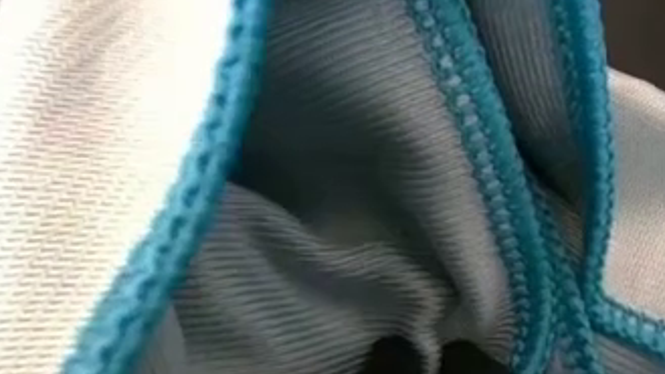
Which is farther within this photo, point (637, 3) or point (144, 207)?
point (637, 3)

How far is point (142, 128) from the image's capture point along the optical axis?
0.230ft

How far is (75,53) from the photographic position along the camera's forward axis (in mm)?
73

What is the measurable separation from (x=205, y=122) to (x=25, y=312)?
1.03 inches

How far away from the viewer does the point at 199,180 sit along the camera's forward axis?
0.07 meters

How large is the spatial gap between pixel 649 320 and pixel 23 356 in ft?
0.28

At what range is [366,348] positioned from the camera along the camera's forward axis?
0.10m

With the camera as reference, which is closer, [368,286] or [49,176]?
[49,176]

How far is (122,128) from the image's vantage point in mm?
71

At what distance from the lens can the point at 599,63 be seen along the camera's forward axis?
9.1 cm

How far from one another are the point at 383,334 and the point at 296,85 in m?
0.04

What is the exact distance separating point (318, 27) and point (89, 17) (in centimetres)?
3.1

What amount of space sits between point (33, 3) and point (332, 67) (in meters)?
0.04

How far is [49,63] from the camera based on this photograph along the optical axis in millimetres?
73

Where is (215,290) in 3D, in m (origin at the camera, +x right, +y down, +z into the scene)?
(-0.016, 0.014, 0.089)

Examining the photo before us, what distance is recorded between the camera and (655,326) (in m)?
0.10

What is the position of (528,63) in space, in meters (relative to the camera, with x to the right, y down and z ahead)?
(0.028, -0.017, 0.094)

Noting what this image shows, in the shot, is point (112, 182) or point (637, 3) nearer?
point (112, 182)

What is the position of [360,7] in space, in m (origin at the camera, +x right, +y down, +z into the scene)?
(0.004, -0.025, 0.094)

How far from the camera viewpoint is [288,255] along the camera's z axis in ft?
0.31
